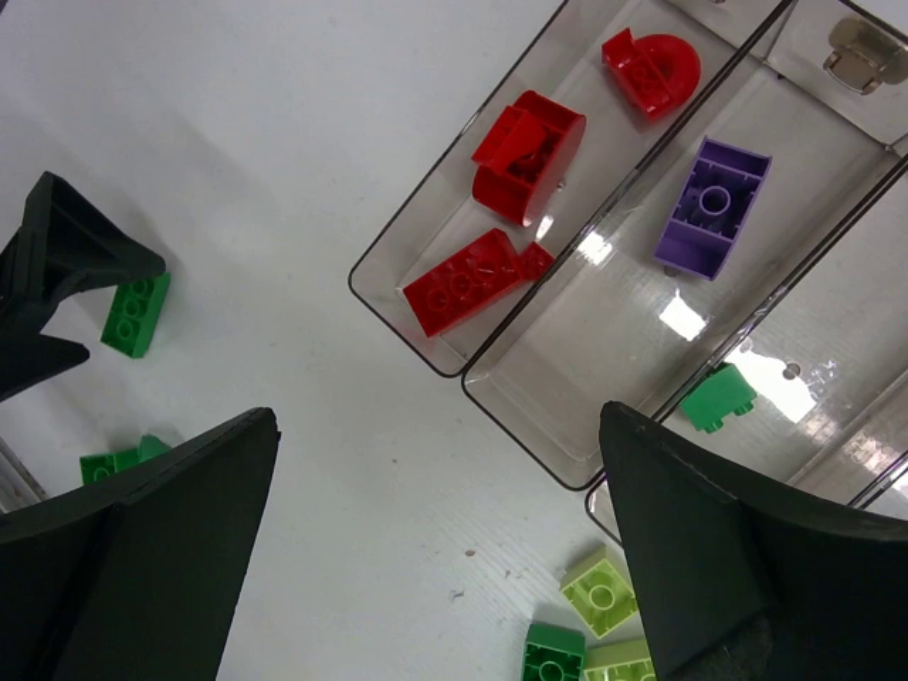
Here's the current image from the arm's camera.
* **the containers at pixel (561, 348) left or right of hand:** right
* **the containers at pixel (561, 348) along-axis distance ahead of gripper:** 11.9 cm
